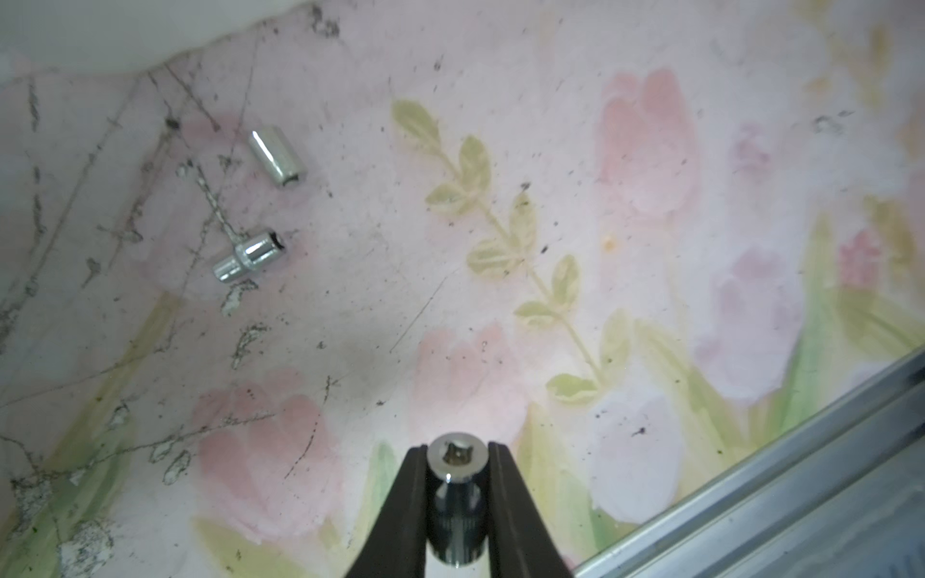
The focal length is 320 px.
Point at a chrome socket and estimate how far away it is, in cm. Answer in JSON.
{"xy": [261, 249], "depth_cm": 12.8}
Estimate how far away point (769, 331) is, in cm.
17.1
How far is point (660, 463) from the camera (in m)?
0.168
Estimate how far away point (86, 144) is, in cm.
12.3
